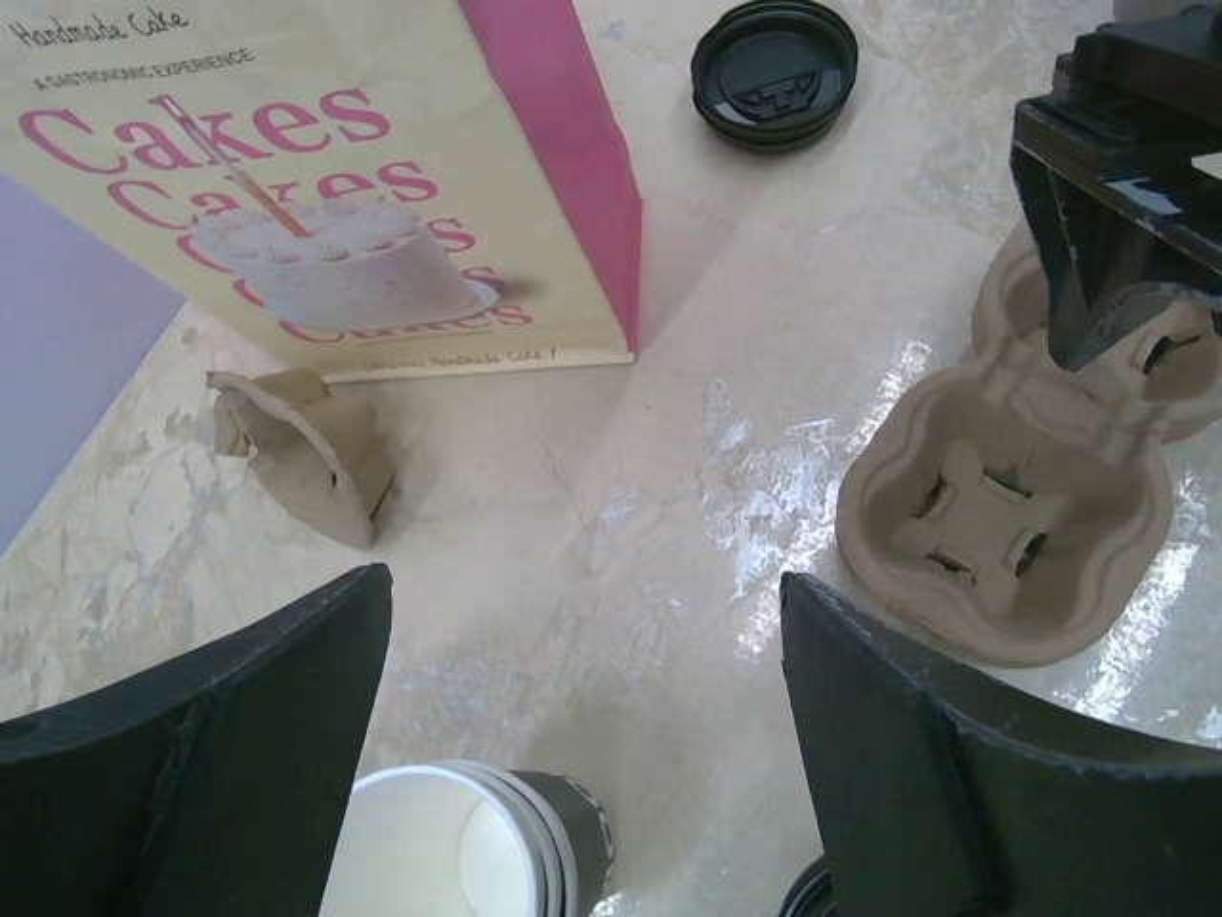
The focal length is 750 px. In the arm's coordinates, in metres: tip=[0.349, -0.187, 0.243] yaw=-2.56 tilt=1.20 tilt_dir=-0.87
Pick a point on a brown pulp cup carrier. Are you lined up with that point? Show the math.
Brown pulp cup carrier: pixel (1003, 514)
Going straight down, the gripper lands at: (740, 670)
Gap right in the image: about 0.120 m
Gap up in the image: about 0.059 m
Image right, in the arm's axes = (cos(yaw), sin(yaw)) = (cos(-2.56), sin(-2.56)) = (-0.836, -0.549)
Image up, in the arm's axes = (-sin(yaw), cos(yaw)) = (0.549, -0.836)
Move = gap right * image right + gap up * image up = 0.120 * (-0.836, -0.549) + 0.059 * (0.549, -0.836) = (-0.068, -0.115) m
Target = tip + move = (0.349, -0.187) + (-0.068, -0.115) = (0.281, -0.302) m
Length of the move = sqrt((-0.068)^2 + (-0.115)^2) = 0.134 m
Lined up (within 0.02 m)? 0.134 >= 0.02, so no
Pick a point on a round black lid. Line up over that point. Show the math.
Round black lid: pixel (774, 67)
Going straight down, the gripper lands at: (740, 670)
Gap right in the image: about 0.041 m
Gap up in the image: about 0.334 m
Image right, in the arm's axes = (cos(yaw), sin(yaw)) = (cos(-2.56), sin(-2.56)) = (-0.836, -0.549)
Image up, in the arm's axes = (-sin(yaw), cos(yaw)) = (0.549, -0.836)
Move = gap right * image right + gap up * image up = 0.041 * (-0.836, -0.549) + 0.334 * (0.549, -0.836) = (0.149, -0.302) m
Target = tip + move = (0.349, -0.187) + (0.149, -0.302) = (0.498, -0.489) m
Length of the move = sqrt(0.149^2 + (-0.302)^2) = 0.337 m
Lined up already (within 0.02 m)? 0.337 >= 0.02, so no
